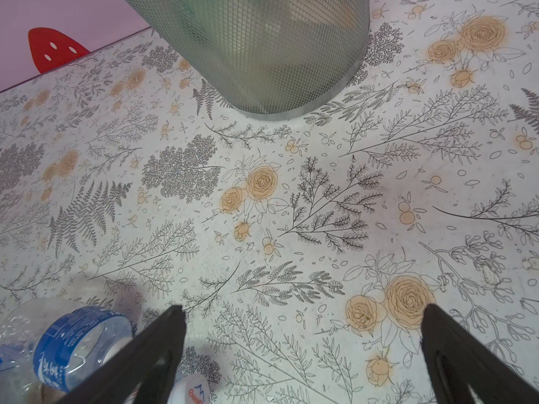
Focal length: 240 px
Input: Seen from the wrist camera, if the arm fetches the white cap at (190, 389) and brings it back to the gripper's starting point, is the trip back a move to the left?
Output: no
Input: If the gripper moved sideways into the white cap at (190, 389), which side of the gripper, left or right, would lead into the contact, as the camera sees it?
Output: left
